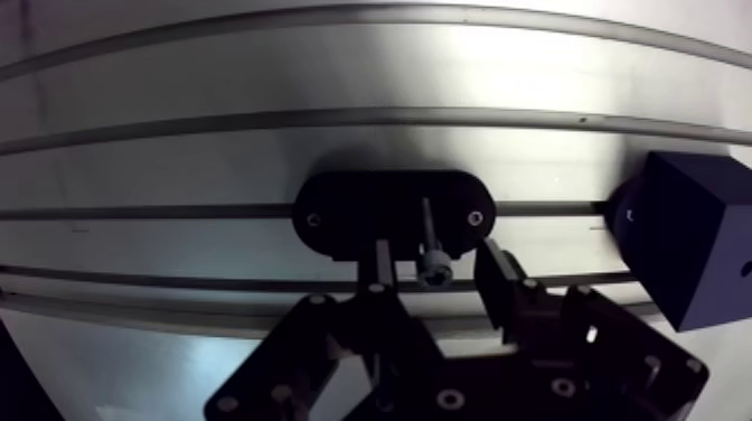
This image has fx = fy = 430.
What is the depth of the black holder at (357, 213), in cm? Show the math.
Physical size ~ 10.4 cm
Edges: (291, 215), (496, 215)
Size in the image = 496 - 291 = 205 px
Distance from the camera = focal length * physical size / size in the image = 430 * 10.4 / 205 = 21.8 cm
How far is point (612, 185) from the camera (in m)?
0.211
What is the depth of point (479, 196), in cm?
21.0
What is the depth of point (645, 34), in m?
0.177
